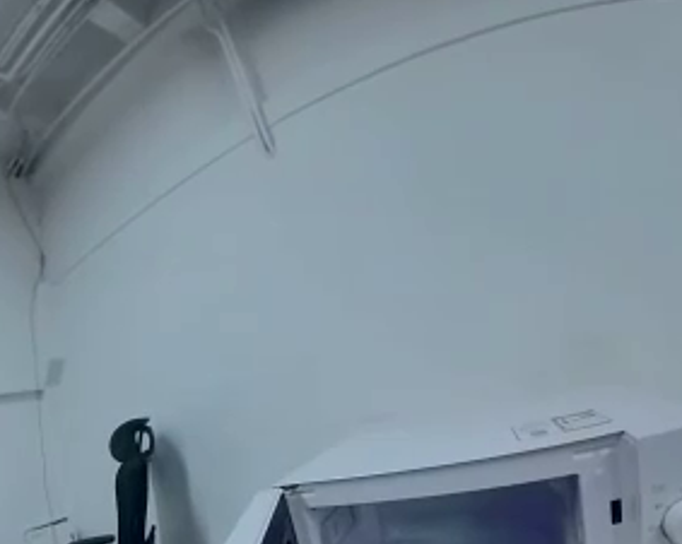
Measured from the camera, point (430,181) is 4 feet away.
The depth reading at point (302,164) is 5 feet.
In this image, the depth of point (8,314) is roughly 6 feet.
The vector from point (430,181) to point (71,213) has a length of 7 feet.
